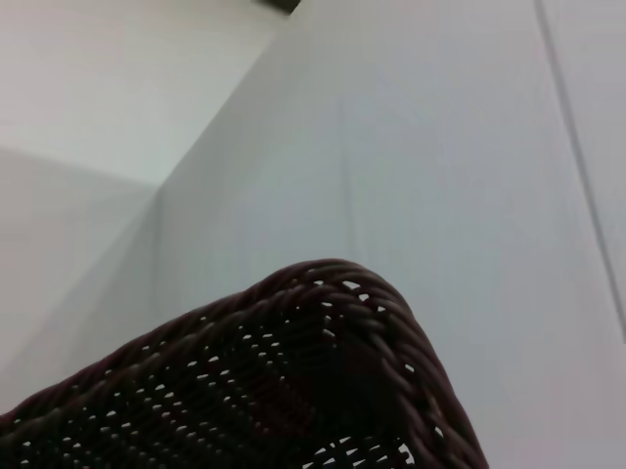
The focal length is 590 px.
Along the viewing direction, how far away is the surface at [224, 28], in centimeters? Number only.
181.0
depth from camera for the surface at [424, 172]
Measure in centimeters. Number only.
76.0
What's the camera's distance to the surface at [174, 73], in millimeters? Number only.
1655
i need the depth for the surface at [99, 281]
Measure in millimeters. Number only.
1372
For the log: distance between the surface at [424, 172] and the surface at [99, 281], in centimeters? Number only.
90.6
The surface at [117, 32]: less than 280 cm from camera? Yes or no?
yes
